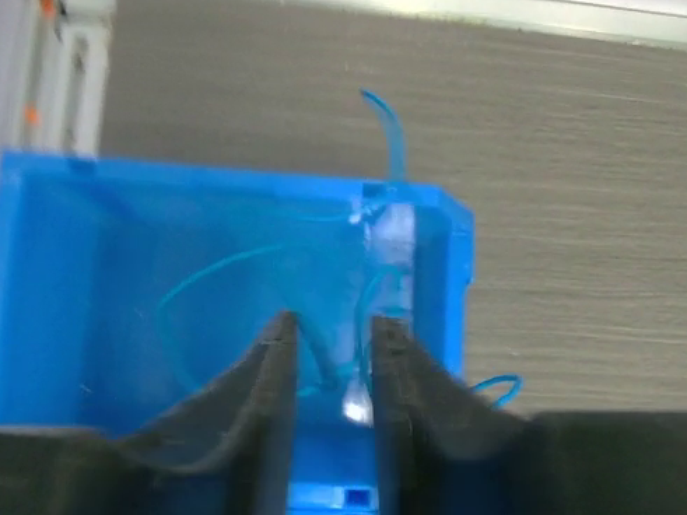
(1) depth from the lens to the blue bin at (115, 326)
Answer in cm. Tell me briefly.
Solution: Estimated at 37.4 centimeters.
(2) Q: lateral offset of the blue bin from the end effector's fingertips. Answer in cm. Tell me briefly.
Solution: 14.3 centimeters left, more or less.
